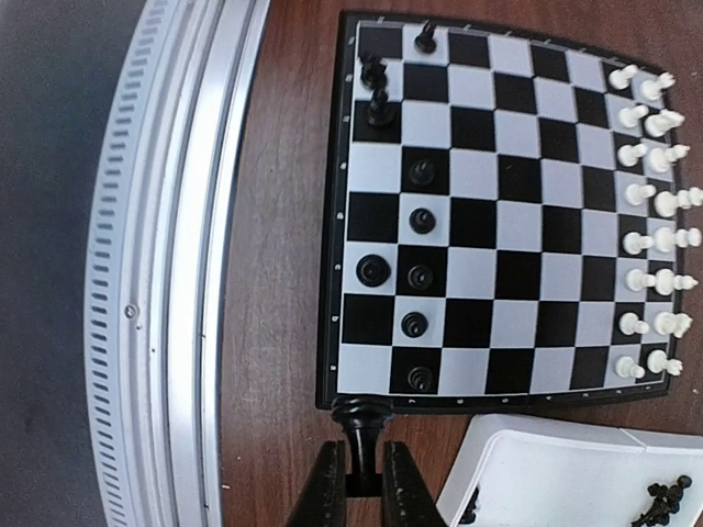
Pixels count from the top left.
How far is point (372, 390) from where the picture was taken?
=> Roughly 22.5 centimeters.
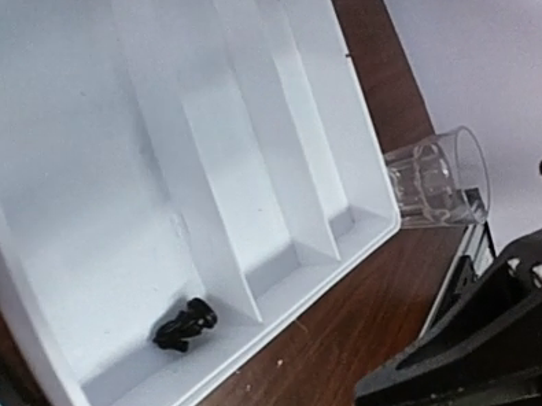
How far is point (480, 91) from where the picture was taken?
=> Roughly 53.6 centimeters.
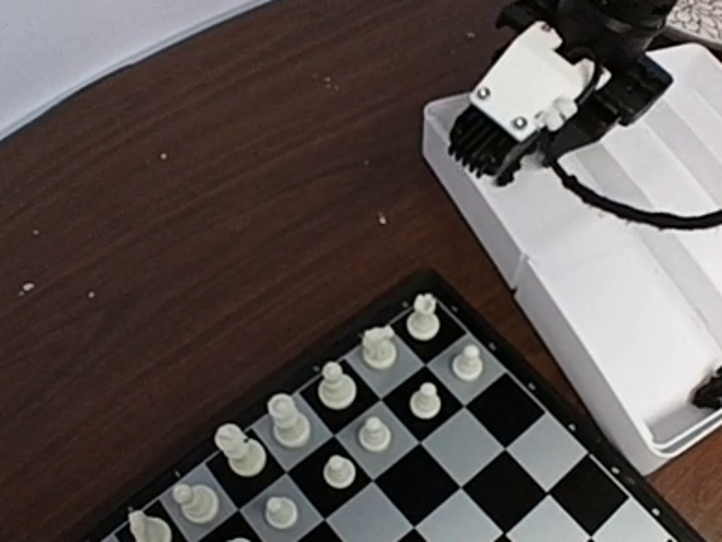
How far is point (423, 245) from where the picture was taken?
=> Roughly 39.9 centimeters.
